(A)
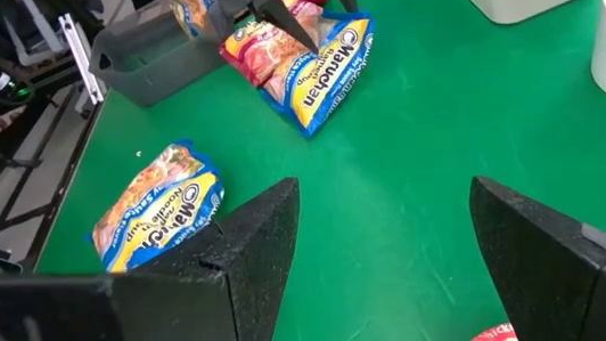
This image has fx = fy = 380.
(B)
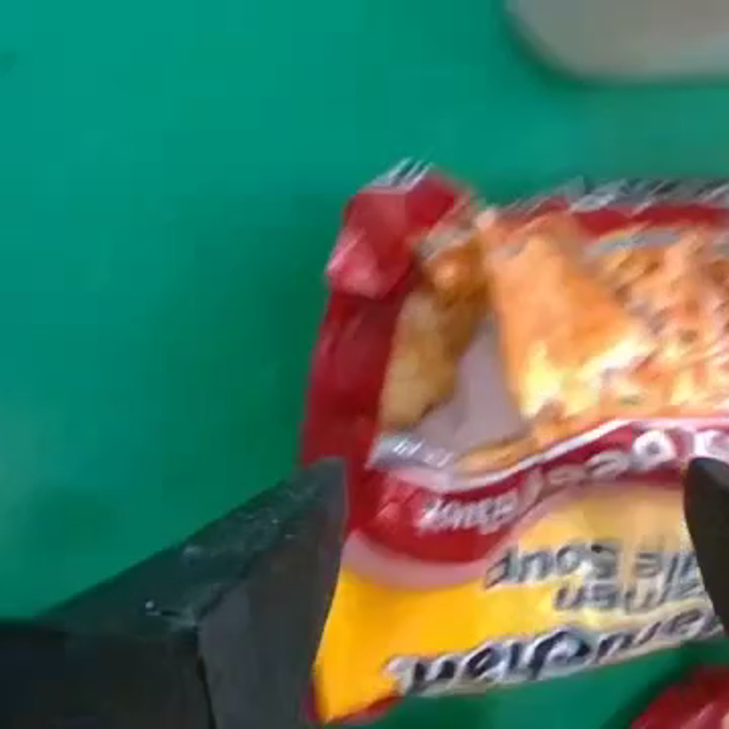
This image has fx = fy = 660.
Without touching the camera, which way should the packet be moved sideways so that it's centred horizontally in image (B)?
left

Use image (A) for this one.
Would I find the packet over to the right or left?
left

